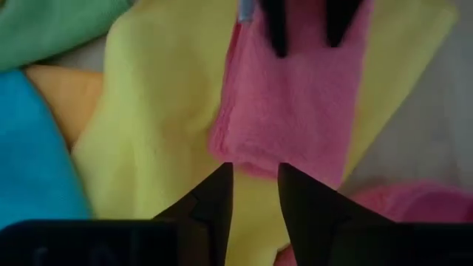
What's the fingertip-to-target distance if the target is the strip at (163, 140)? ~2.8in
